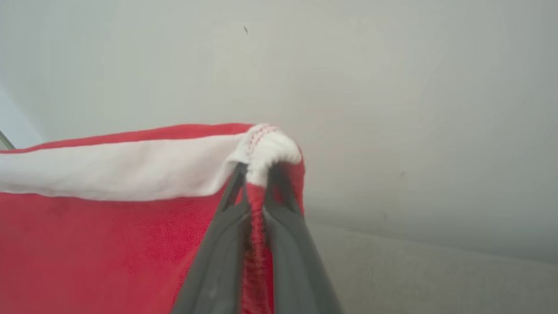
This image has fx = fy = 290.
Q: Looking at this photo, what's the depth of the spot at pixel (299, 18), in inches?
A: It's about 14.1in away.
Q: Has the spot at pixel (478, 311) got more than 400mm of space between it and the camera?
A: no
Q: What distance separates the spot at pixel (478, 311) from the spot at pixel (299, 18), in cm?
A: 36.6cm or so.
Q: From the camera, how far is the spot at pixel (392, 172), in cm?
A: It's roughly 42.2cm from the lens.
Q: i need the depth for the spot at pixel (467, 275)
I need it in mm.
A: The depth is 291mm.
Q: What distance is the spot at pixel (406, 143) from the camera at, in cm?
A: 38.9cm.
